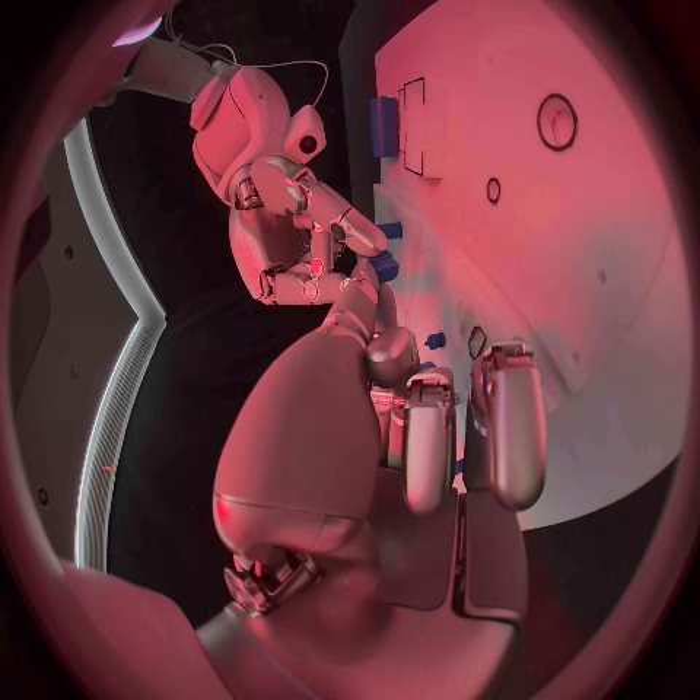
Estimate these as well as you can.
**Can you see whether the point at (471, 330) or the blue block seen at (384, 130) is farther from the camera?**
The blue block seen at (384, 130).

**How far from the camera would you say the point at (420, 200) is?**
7.0 inches.

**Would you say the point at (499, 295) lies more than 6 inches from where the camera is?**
No.

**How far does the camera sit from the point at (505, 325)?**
3.9 inches.

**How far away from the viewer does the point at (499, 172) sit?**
2.9 inches.

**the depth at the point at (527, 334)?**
3.3 inches.

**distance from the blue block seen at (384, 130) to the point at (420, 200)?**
3.2 inches.

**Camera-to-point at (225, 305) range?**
43.8 inches.

